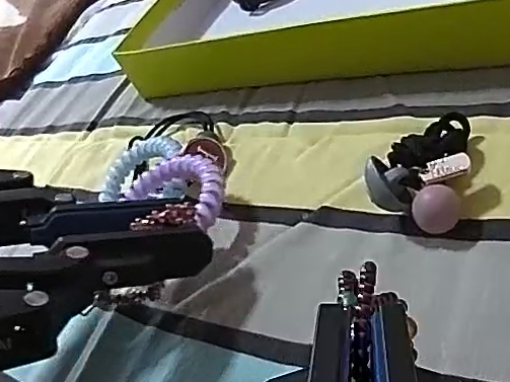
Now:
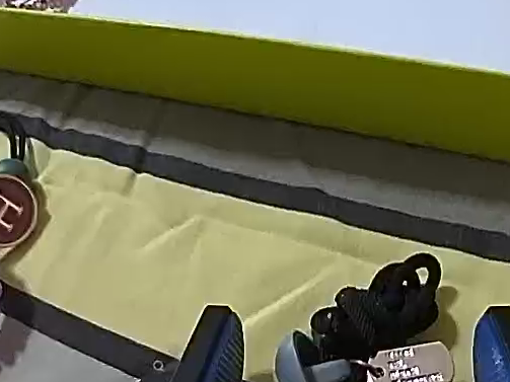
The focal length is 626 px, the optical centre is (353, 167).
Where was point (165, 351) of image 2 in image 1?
[308, 208]
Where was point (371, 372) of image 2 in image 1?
[422, 172]
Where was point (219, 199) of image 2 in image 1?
[341, 124]
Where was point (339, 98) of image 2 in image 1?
[402, 46]
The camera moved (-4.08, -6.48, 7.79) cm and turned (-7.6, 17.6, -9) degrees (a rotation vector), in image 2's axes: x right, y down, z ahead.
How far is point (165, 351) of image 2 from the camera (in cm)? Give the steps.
Same point in image 1: (308, 208)
Lens distortion: too large to triangulate
Depth ≈ 13.4 cm
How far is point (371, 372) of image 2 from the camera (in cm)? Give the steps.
Same point in image 1: (422, 172)
Lens distortion: too large to triangulate
Depth ≈ 11.4 cm
